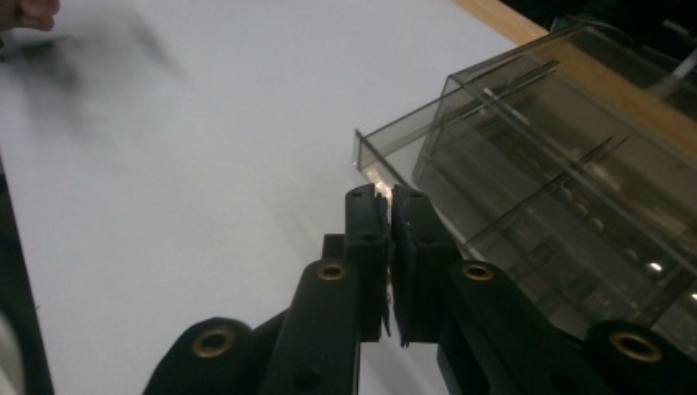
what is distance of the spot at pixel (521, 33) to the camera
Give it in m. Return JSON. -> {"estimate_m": 0.457}
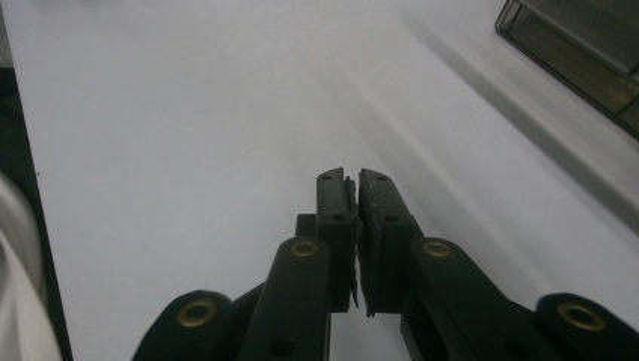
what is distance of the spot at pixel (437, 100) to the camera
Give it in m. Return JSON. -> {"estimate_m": 0.179}
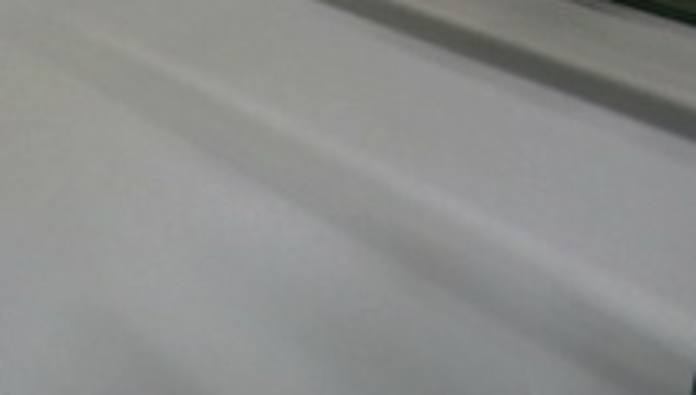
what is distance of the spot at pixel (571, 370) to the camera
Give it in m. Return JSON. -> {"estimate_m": 0.142}
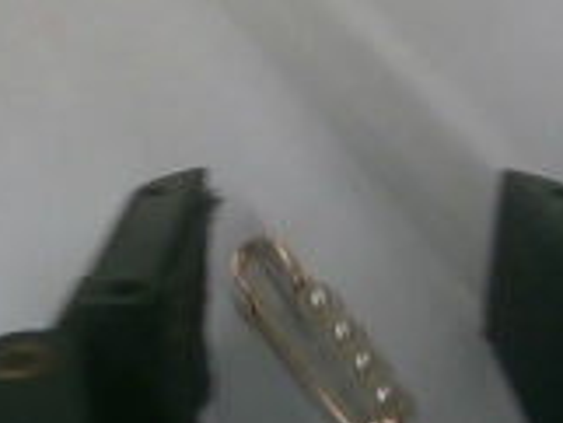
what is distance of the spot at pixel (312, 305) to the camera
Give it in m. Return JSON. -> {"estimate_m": 0.118}
